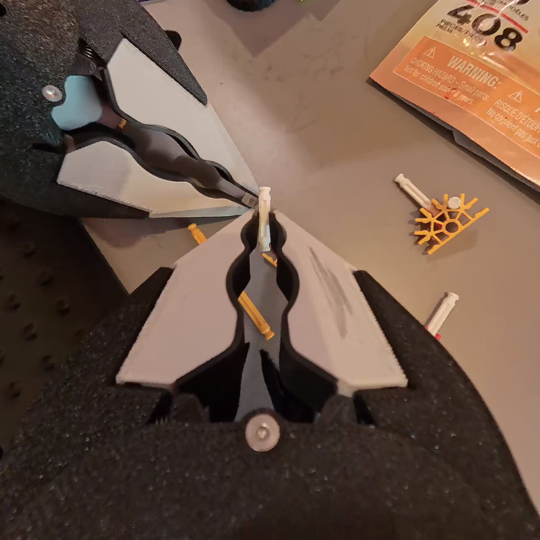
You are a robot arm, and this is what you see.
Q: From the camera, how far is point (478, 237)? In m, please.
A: Approximately 0.178m.
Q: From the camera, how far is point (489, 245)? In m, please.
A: Approximately 0.177m.
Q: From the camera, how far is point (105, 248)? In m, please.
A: Approximately 0.194m.
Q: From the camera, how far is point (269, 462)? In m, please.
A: Approximately 0.051m.
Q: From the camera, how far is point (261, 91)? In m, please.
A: Approximately 0.197m.
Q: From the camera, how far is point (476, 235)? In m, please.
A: Approximately 0.178m.
